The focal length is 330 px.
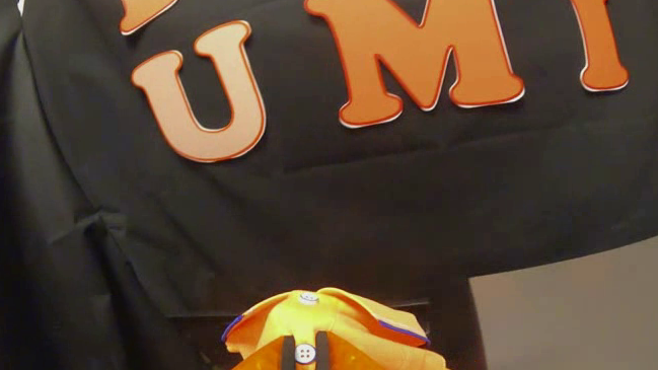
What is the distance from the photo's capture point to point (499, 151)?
23.87 inches

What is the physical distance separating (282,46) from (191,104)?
25.4cm

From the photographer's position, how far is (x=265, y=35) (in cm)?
57.7

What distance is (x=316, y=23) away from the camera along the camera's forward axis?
0.56m

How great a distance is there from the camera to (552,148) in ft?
1.90

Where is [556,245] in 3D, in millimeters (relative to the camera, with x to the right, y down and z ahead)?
(578, 167, 661)

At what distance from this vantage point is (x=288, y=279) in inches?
32.38

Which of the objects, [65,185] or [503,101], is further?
[65,185]

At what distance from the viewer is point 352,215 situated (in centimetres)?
71.7

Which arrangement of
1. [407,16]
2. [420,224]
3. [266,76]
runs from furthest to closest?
[420,224] > [266,76] > [407,16]

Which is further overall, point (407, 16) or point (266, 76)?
point (266, 76)

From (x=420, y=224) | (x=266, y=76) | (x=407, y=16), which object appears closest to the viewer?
(x=407, y=16)

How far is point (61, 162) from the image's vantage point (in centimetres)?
64.3

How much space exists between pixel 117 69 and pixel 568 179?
1120 millimetres

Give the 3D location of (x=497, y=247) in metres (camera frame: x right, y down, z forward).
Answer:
(0.404, 0.166, 0.690)

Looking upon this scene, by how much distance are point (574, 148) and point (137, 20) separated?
1.06 metres

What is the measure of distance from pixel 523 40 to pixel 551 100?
15.3 cm

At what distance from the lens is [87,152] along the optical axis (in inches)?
27.08

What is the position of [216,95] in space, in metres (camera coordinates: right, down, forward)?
(-0.237, -0.221, 0.645)

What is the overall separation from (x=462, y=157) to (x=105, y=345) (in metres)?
1.04

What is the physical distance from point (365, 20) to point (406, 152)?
0.31 metres

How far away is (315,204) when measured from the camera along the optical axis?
719 millimetres

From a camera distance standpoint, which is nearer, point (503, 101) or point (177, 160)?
point (503, 101)
